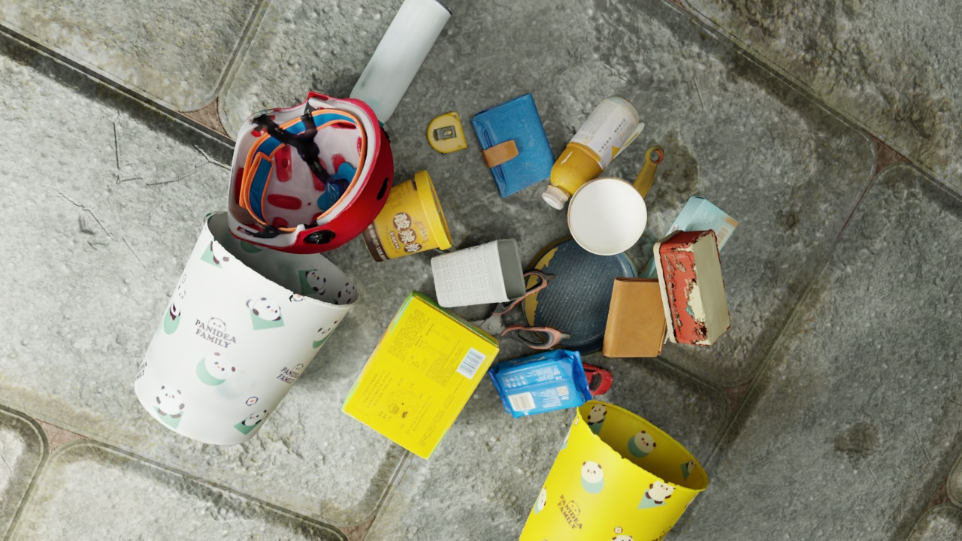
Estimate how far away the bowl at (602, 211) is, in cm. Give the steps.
Opposite edges: (567, 216), (647, 216)
Real size ≈ 11.8 cm
Size in pixels = 647 - 567 = 80 px
Focal length ≈ 690 px
Distance = focal length × real size / size in pixels = 690 × 11.8 / 80 = 101.8 cm
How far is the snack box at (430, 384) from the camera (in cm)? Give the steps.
Opposite edges: (458, 317), (384, 437)
Real size ≈ 21.4 cm
Size in pixels = √((458 - 384)² + (437 - 317)²) = 141 px
Distance = focal length × real size / size in pixels = 690 × 21.4 / 141 = 104.7 cm
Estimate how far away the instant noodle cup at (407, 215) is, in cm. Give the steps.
Opposite edges: (363, 237), (443, 210)
Real size ≈ 12.2 cm
Size in pixels = √((443 - 363)² + (237 - 210)²) = 84 px
Distance = focal length × real size / size in pixels = 690 × 12.2 / 84 = 100.2 cm
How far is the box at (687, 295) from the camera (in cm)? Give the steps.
Opposite edges: (682, 231), (701, 345)
Real size ≈ 17.7 cm
Size in pixels = √((701 - 682)² + (345 - 231)²) = 116 px
Distance = focal length × real size / size in pixels = 690 × 17.7 / 116 = 105.3 cm
